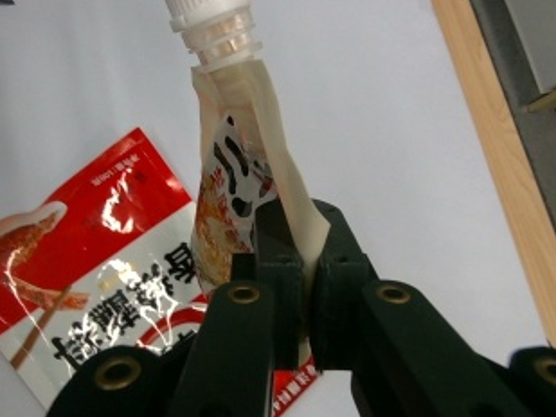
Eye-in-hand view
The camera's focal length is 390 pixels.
A string stretched from the spot at pixel (466,9) to the spot at pixel (139,317) would measure 20 in.
The Euclidean distance from the spot at pixel (520,229) to the spot at pixel (441,85) measures 7 in.
The direct distance between the spot at pixel (286,250) and the spot at pixel (114,155) works out to 9 in.
In this image, the depth of the spot at pixel (441,85) is roughly 17 in.
Measured from the camera, the farther of the spot at pixel (286,250) and the spot at pixel (520,229) is the spot at pixel (520,229).
Between the spot at pixel (139,317) and the spot at pixel (310,304), the nearer to the camera turns out to be the spot at pixel (310,304).
Comparing the spot at pixel (466,9) with the spot at pixel (114,155), the nearer to the camera is the spot at pixel (114,155).
